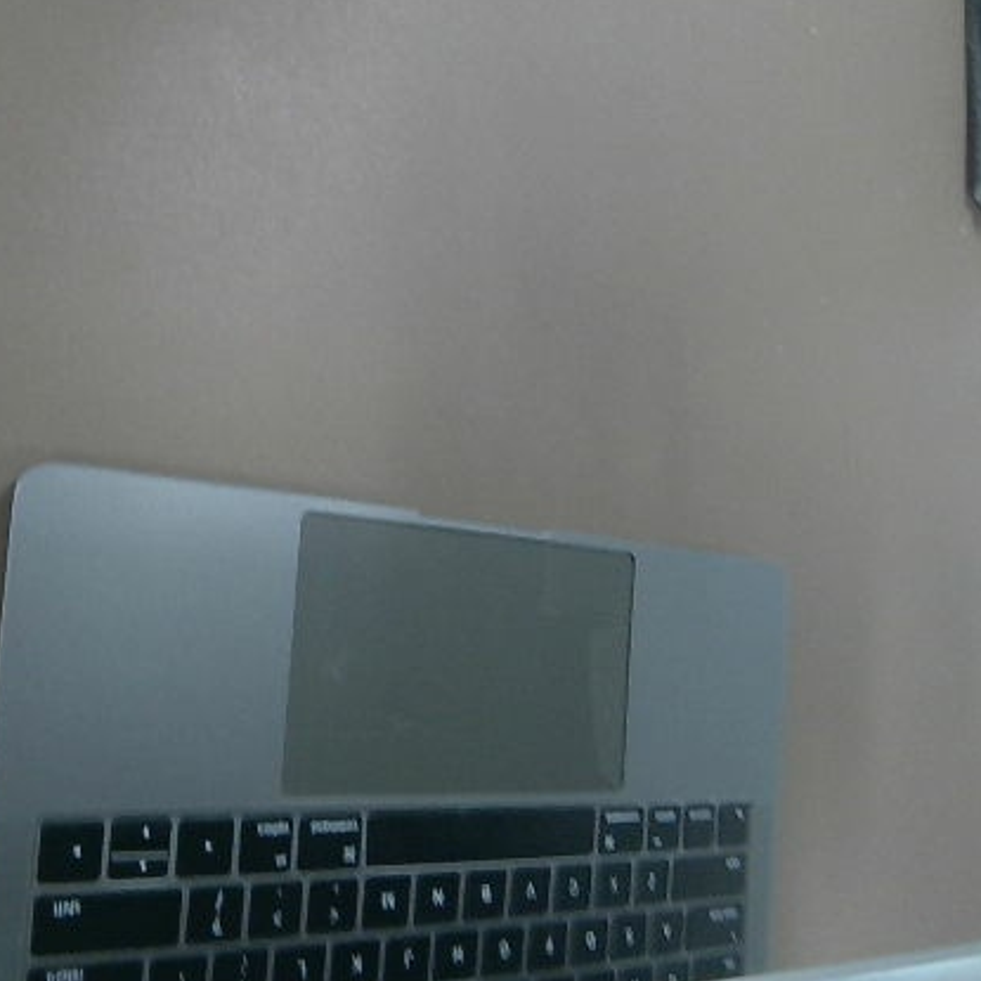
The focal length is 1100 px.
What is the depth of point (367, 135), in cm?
35.5
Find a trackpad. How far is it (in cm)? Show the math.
Location: (455, 674)
Edge pixels: (451, 793), (469, 529)
Span in pixels = √((469 - 451)² + (793 - 529)²) = 265 px
Real span ≈ 8.6 cm
Depth = focal length × real span / span in pixels = 1100 × 8.6 / 265 = 35.7 cm
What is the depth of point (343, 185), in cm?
35.0
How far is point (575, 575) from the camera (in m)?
0.384
